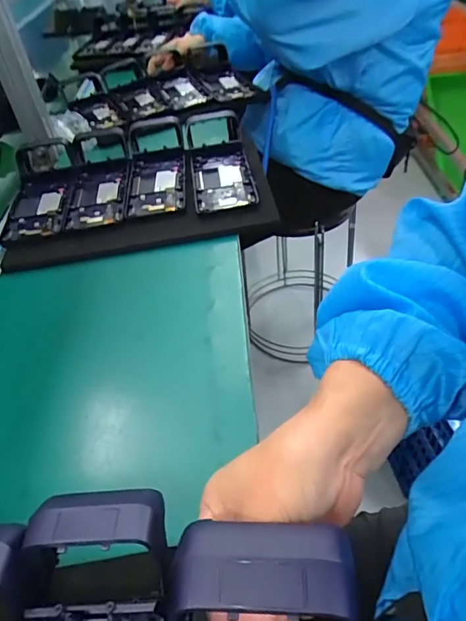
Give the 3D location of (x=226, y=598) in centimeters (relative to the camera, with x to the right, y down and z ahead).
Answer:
(-0.3, 11.9, 19.1)

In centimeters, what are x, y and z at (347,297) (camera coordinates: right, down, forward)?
(7.2, -0.8, 29.1)

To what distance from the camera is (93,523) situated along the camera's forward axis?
26.4cm

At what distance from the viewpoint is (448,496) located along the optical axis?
0.240m

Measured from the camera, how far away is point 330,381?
0.827ft

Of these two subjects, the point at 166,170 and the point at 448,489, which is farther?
the point at 166,170

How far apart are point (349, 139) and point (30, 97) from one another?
59.1 centimetres

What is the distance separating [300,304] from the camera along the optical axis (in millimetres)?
1657

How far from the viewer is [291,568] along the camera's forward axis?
19.6 centimetres

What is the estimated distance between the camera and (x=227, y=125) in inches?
27.65

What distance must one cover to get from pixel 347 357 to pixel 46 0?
8.927ft

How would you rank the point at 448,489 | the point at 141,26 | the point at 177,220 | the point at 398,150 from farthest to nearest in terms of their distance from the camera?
1. the point at 141,26
2. the point at 398,150
3. the point at 177,220
4. the point at 448,489

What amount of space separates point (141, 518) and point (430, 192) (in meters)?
2.053

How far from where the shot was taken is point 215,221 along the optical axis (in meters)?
0.572

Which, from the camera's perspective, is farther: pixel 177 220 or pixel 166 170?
pixel 166 170

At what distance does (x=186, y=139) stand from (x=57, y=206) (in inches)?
8.89

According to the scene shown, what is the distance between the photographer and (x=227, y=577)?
0.641 ft

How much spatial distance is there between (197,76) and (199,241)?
569 millimetres

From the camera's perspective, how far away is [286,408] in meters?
1.351

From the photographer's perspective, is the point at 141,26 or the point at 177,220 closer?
the point at 177,220

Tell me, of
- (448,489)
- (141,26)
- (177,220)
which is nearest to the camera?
(448,489)

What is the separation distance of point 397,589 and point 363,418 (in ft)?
0.586

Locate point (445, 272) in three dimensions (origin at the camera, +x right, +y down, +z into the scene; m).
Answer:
(0.123, -0.022, 0.267)
